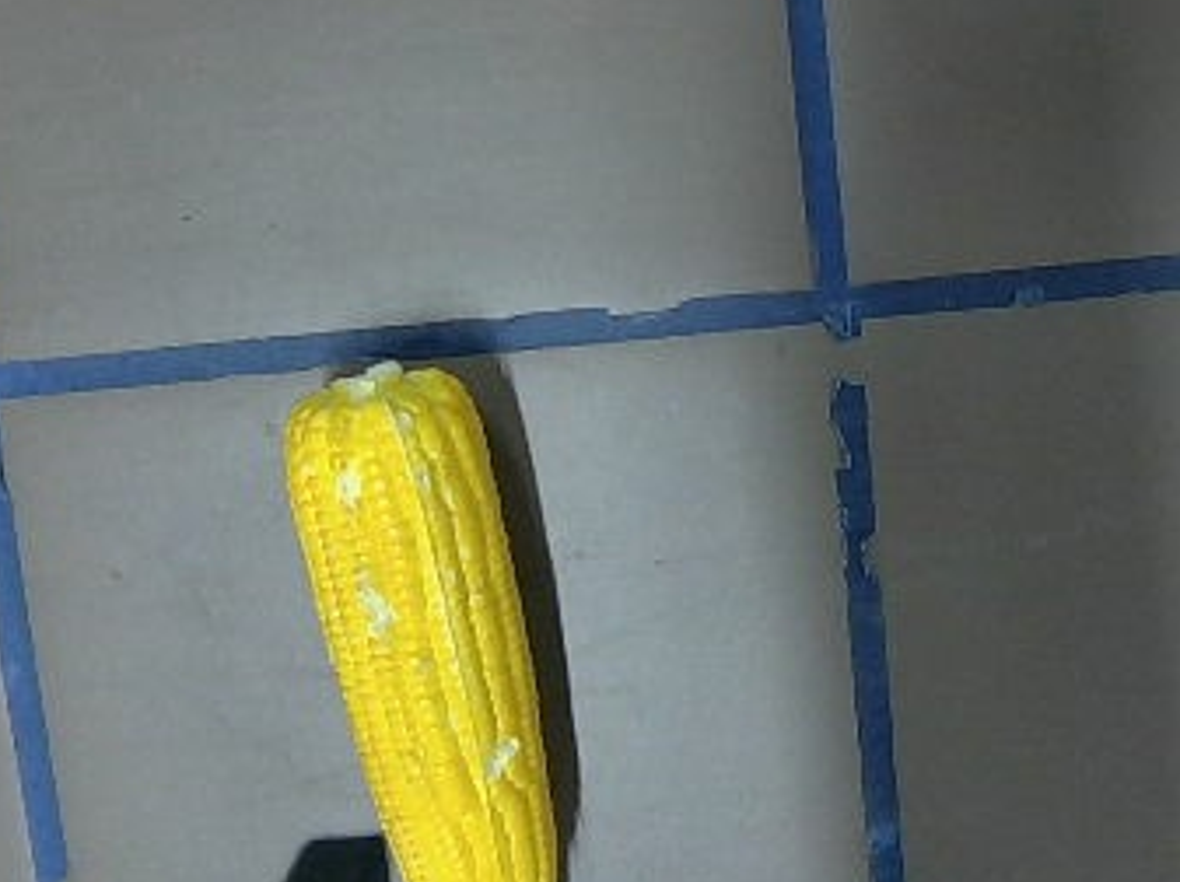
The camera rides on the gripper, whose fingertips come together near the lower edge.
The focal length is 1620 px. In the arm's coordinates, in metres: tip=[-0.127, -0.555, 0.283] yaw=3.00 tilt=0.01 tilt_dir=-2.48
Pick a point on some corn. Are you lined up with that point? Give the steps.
Corn: at (393, 491)
Spot straight below the gripper: (790, 386)
Error right in the image ≈ -0.102 m
Error up in the image ≈ -0.018 m
Image right, in the arm's axes = (cos(yaw), sin(yaw)) = (cos(3.00), sin(3.00)) = (-0.990, 0.141)
Image up, in the arm's axes = (-sin(yaw), cos(yaw)) = (-0.141, -0.990)
Move = error right * image right + error up * image up = -0.102 * (-0.990, 0.141) + (-0.018) * (-0.141, -0.990) = (0.104, 0.003) m
New position = tip + move = (-0.127, -0.555) + (0.104, 0.003) = (-0.023, -0.552) m
Length of the move = sqrt(0.104^2 + 0.003^2) = 0.104 m
Lined up (within 0.02 m)? 0.104 >= 0.02, so no
